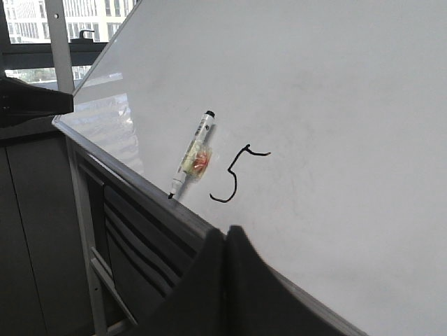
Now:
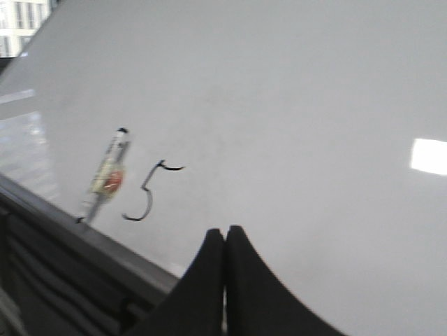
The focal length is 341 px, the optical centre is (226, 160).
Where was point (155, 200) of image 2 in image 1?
[240, 184]
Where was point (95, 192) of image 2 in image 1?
[184, 171]
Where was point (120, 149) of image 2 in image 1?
[207, 131]
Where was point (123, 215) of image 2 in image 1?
[210, 195]
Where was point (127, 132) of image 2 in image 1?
[213, 115]
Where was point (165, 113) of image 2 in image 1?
[252, 96]
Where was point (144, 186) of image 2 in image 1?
[229, 169]
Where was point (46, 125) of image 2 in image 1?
[138, 105]
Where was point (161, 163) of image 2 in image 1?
[247, 147]
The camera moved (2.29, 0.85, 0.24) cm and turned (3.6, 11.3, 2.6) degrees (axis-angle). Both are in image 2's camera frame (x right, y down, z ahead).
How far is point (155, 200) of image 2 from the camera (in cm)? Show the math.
Match in image 1: (240, 184)
Lens distortion: small
Without the rotation = (240, 184) rotated by (-3.6, -11.3, -2.6) degrees = (174, 207)
Shift in x = 174 - 155 = 19 px
Pixels from centre = 174 - 226 = -52 px
Depth = (focal length * move right - pixels from centre * move ahead) / shift = (341 * 2.29 - (-52) * 0.24) / 19 = (780.89 - (-12.48)) / 19 = 793.37 / 19 = 41.8 cm
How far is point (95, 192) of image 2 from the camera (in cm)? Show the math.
Match in image 1: (184, 171)
Lens distortion: small
Without the rotation = (184, 171) rotated by (-3.6, -11.3, -2.6) degrees = (114, 197)
Shift in x = 114 - 95 = 19 px
Pixels from centre = 114 - 226 = -112 px
Depth = (focal length * move right - pixels from centre * move ahead) / shift = (341 * 2.29 - (-112) * 0.24) / 19 = (780.89 - (-26.88)) / 19 = 807.77 / 19 = 42.5 cm
